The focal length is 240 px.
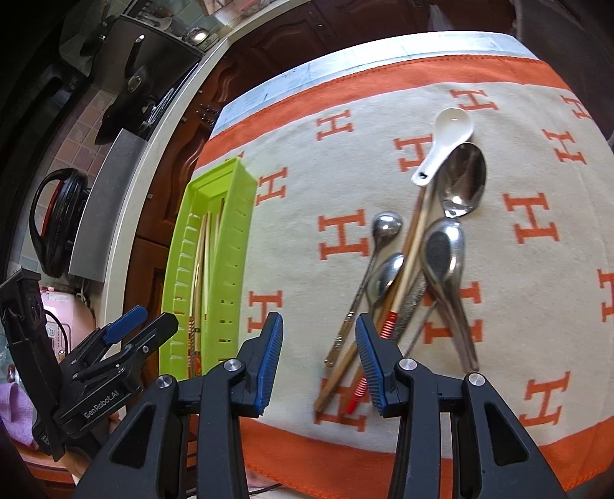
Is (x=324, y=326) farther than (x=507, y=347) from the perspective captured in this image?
Yes

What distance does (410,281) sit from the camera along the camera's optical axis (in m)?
0.174

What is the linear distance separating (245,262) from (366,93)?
0.878 ft

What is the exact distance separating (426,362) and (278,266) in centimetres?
16.6

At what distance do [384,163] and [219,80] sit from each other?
29.08 inches

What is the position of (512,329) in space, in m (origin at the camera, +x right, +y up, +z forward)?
(0.145, -0.049, 0.125)

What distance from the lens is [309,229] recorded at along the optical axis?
233 millimetres

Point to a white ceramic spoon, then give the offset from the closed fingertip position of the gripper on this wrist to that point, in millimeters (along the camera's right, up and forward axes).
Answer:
(449, 134), offset (124, 159, 44)

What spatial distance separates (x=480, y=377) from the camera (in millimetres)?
63

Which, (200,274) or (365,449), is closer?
(365,449)

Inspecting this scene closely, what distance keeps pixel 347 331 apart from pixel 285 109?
0.334m

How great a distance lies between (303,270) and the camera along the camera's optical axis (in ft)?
0.737

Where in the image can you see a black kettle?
(58,223)

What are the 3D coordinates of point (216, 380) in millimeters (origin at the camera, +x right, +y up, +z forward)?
(-35, -40, 69)

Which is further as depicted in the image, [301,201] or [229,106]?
[229,106]

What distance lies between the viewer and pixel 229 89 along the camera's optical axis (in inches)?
23.78

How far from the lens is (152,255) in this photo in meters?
0.418

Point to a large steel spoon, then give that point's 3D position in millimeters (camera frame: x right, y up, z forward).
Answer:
(462,180), at (115, 66, 153)

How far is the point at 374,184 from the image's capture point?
0.210 meters

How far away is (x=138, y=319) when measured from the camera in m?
0.189

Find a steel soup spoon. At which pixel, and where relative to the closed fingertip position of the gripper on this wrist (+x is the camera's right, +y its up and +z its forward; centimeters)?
[441, 246], offset (8.6, 4.9, 1.9)
